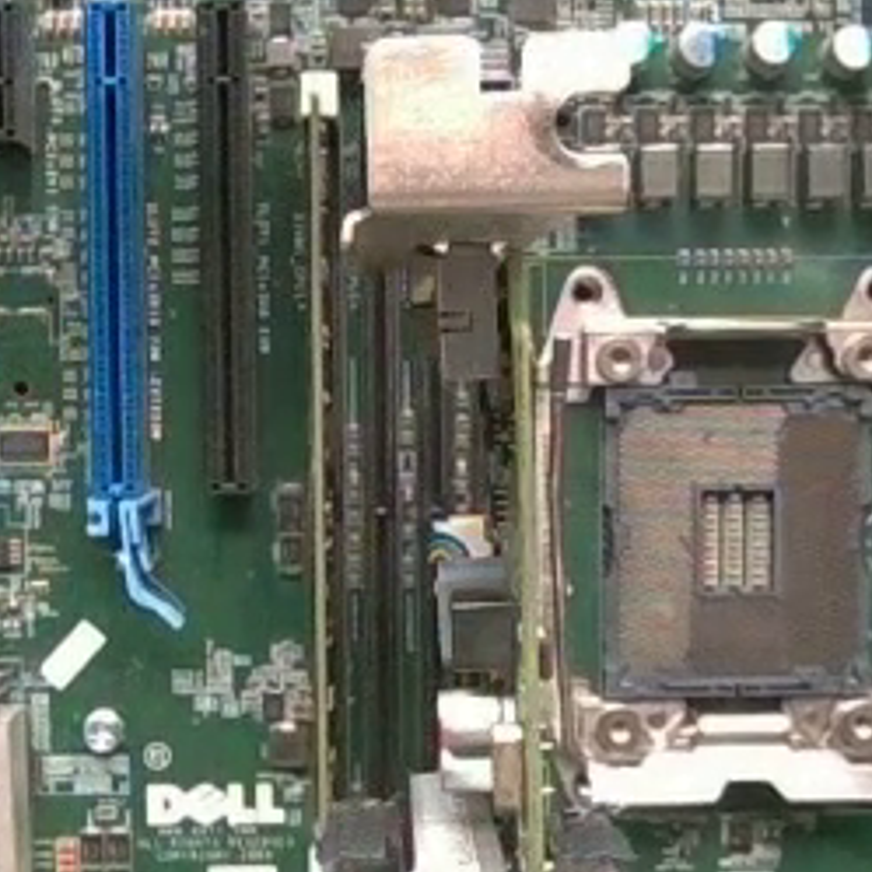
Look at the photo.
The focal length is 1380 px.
Query: Relative to the camera, what is the 3D location of the empty CPU socket? Give three values in inches along the axes x right, y down, z forward.
Result: (2.6, 0.7, 10.3)
